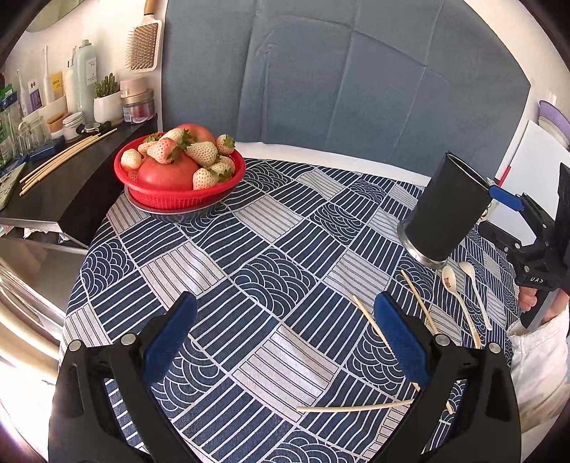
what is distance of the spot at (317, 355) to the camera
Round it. 18 centimeters
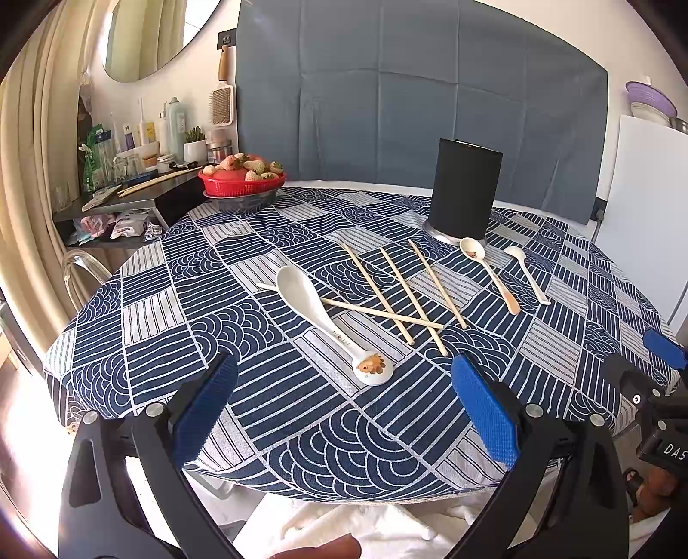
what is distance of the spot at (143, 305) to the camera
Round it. 23 centimeters
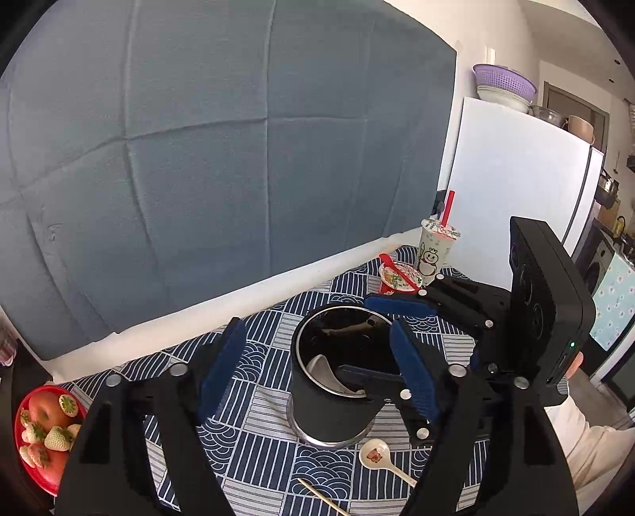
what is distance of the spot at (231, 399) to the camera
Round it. 28 centimeters
